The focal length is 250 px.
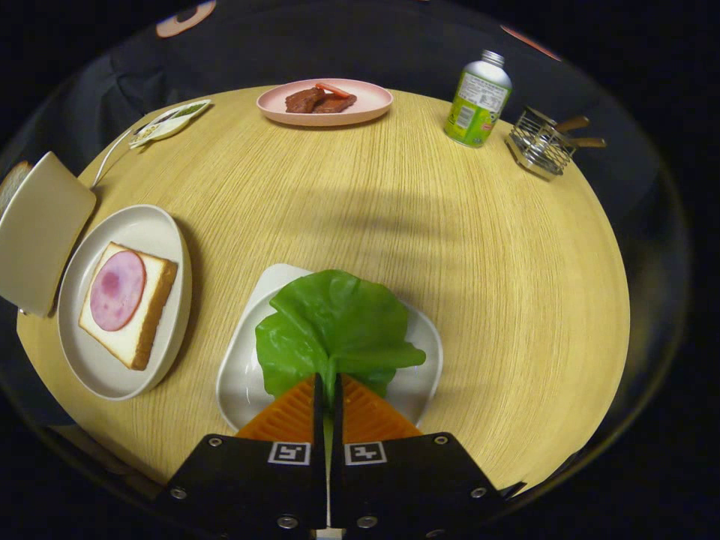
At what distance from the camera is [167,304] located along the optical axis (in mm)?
150

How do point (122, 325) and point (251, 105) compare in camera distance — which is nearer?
point (122, 325)

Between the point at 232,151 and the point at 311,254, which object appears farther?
the point at 232,151

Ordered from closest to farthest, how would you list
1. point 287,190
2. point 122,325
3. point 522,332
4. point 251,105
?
point 122,325 < point 522,332 < point 287,190 < point 251,105

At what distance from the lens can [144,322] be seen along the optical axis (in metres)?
0.128

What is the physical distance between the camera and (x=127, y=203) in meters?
0.203

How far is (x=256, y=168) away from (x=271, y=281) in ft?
0.514

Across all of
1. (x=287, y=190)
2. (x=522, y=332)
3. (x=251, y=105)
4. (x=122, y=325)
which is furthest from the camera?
(x=251, y=105)

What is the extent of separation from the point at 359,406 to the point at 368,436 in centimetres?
2.5

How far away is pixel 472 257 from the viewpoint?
7.89 inches

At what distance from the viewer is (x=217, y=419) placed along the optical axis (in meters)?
0.129

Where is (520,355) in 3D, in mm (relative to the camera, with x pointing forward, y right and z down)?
(169, 143, 82)

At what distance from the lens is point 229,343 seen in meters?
0.157

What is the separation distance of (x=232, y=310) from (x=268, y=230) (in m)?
0.083

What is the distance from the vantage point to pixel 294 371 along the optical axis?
0.133 m

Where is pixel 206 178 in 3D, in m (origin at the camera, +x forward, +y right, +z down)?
(0.225, -0.172, -0.125)

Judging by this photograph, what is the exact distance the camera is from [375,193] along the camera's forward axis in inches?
8.72

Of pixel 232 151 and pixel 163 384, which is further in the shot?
pixel 232 151

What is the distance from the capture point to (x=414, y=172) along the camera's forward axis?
9.29 inches

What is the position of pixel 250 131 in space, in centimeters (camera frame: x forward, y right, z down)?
(26.4, -14.2, -22.3)

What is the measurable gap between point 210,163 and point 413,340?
12.31 inches

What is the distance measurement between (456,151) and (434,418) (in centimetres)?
32.5

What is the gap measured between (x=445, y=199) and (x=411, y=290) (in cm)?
11.4
